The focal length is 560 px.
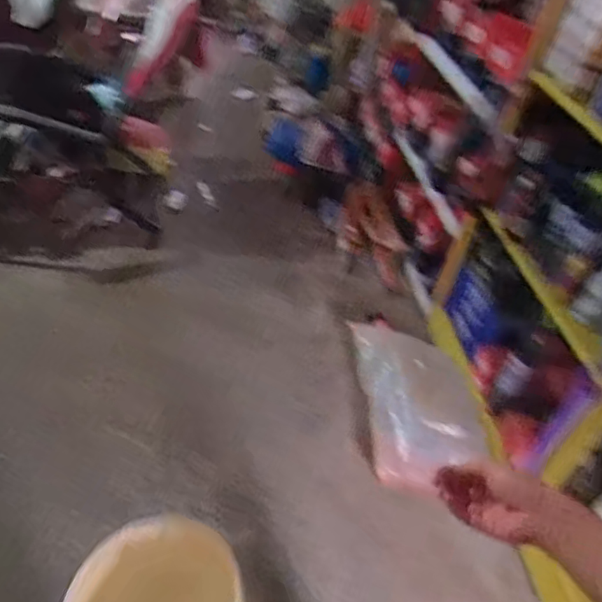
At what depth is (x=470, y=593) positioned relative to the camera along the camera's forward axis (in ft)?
4.421

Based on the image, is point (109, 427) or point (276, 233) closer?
point (109, 427)

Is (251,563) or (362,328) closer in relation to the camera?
(251,563)

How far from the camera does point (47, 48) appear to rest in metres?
2.105

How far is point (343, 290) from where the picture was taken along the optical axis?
6.850 feet

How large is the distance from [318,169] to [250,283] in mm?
748

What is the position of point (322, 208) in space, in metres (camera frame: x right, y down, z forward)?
(0.100, -0.439, 2.671)

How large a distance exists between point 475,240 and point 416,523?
0.848 metres

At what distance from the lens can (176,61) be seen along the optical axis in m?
2.269

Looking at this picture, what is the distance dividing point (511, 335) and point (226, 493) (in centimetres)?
93.2

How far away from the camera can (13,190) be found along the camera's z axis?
1.986 metres

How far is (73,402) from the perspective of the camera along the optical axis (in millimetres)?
1684

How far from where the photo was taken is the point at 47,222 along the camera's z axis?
2.096 metres

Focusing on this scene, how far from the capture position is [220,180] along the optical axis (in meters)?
2.500

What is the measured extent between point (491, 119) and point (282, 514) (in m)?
1.262

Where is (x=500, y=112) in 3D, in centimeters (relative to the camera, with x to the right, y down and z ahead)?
(55.9, -53.0, 160.7)

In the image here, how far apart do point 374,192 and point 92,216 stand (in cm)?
115.2

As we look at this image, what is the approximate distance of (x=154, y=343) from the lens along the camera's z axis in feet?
6.073

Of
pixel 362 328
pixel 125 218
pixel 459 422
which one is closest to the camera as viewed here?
pixel 459 422

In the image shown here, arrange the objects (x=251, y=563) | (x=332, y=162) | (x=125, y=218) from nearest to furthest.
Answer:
1. (x=251, y=563)
2. (x=125, y=218)
3. (x=332, y=162)

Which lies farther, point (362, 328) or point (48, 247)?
point (48, 247)

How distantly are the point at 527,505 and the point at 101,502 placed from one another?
3.640 feet

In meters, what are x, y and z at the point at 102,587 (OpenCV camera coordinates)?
(-0.160, 0.231, 0.437)
